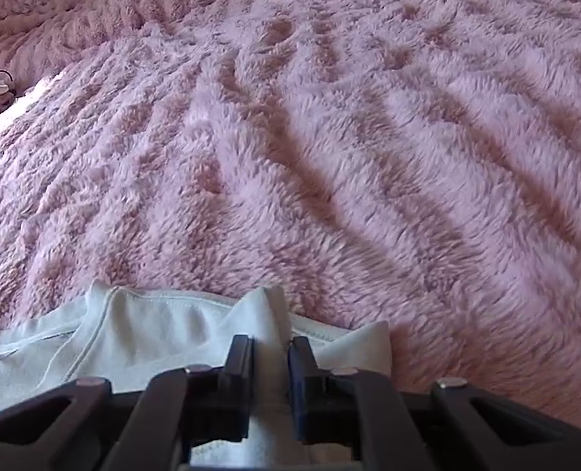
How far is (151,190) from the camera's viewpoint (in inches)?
16.87

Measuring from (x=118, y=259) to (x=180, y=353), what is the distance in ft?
0.433

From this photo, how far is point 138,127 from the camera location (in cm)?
59.4

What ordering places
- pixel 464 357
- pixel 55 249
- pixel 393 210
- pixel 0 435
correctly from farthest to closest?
pixel 55 249, pixel 393 210, pixel 464 357, pixel 0 435

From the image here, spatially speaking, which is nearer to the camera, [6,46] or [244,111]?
[244,111]

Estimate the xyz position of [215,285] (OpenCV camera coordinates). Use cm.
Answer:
(-4.5, 3.0, 29.5)

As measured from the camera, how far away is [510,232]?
0.240 m

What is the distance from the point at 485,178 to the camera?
0.905 ft

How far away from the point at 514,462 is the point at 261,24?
77.0cm

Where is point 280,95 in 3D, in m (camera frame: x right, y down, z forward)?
(-0.009, -0.145, 0.498)

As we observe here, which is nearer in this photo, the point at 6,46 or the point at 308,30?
the point at 308,30

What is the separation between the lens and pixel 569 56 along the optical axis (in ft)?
1.160

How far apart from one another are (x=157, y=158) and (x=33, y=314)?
0.685ft

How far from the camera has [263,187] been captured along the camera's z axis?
1.125ft

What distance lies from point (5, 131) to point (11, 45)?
0.827 meters

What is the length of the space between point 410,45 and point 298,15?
1.091 ft

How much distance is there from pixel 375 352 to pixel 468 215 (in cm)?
10.4

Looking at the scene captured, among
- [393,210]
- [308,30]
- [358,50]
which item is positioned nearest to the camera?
[393,210]

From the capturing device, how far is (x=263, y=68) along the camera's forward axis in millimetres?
572

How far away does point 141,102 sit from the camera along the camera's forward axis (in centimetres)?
65.5

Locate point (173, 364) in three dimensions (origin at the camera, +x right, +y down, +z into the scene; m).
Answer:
(-0.058, 0.065, 0.239)

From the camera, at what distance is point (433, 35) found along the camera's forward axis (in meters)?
0.505

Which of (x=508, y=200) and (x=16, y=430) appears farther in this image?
(x=508, y=200)
